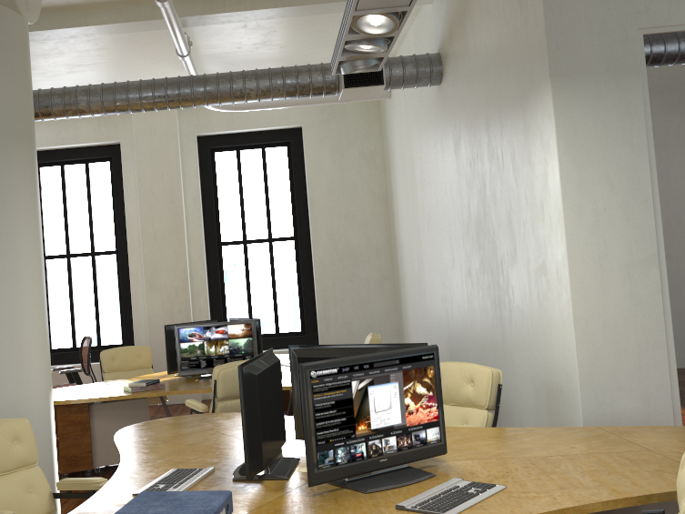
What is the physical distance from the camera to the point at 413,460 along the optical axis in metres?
3.70

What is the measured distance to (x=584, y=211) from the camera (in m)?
5.23

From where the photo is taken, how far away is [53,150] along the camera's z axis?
11.9 m

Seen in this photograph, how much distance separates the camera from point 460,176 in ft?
25.2

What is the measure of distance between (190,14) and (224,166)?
11747 millimetres

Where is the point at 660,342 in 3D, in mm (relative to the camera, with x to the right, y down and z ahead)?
(1895, 517, 5238)

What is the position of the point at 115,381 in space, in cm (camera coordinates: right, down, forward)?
(-236, 130, 815)

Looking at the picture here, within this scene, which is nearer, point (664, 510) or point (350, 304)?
point (664, 510)

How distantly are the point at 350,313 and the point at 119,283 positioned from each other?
3532 millimetres

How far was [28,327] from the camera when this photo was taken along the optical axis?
524 cm

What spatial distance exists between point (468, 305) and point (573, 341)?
101 inches

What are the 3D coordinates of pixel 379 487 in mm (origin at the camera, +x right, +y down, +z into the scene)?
(149, 959, 3427)

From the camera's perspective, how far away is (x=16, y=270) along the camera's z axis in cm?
521

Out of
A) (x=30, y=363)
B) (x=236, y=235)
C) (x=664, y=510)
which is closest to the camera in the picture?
(x=664, y=510)

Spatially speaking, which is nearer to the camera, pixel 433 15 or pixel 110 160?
pixel 433 15

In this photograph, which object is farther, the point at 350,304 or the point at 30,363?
the point at 350,304

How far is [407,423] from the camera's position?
3.70m

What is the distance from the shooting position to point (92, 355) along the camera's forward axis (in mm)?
11837

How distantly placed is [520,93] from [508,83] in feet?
0.96

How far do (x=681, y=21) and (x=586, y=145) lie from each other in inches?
37.4

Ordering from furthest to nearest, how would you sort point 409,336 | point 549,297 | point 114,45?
point 409,336
point 114,45
point 549,297

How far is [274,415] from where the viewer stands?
3.91 m

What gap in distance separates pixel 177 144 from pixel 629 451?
29.2 feet
